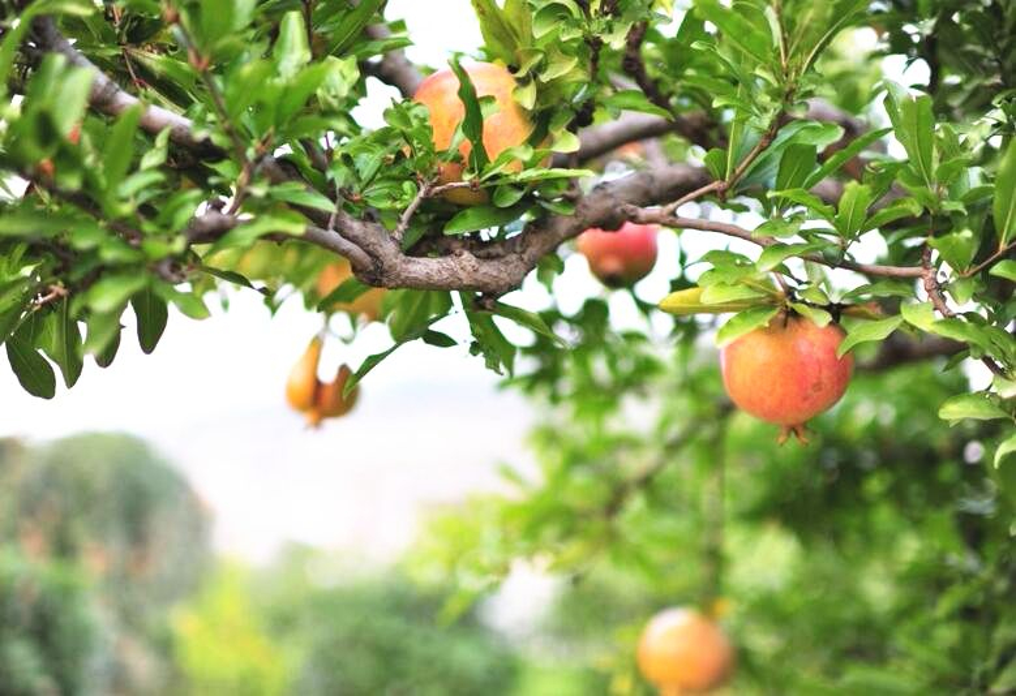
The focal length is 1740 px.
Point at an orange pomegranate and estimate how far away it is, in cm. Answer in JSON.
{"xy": [454, 112], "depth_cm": 109.0}
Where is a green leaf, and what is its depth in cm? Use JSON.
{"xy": [471, 117], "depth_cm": 103.8}
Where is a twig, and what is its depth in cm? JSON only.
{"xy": [768, 243], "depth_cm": 105.1}
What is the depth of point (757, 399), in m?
1.124
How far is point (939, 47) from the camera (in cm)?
124.7
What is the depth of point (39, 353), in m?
1.111
